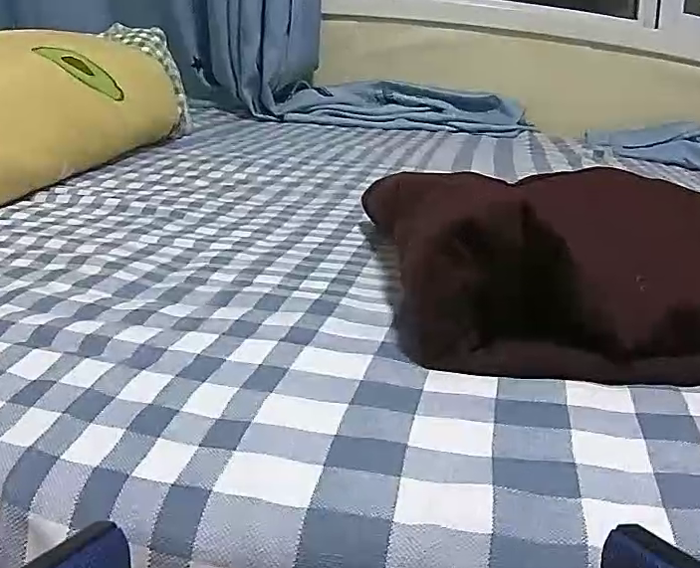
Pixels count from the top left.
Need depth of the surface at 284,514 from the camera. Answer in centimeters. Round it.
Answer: The camera is 23cm from the surface at 284,514.
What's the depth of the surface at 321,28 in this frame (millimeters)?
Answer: I'd estimate 1594mm.
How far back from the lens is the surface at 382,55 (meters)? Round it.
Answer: Maybe 1.67m.
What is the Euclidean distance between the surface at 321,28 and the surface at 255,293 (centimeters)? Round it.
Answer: 129cm or so.
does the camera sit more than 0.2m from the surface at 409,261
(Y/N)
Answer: Y
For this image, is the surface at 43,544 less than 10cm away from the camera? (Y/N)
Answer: N
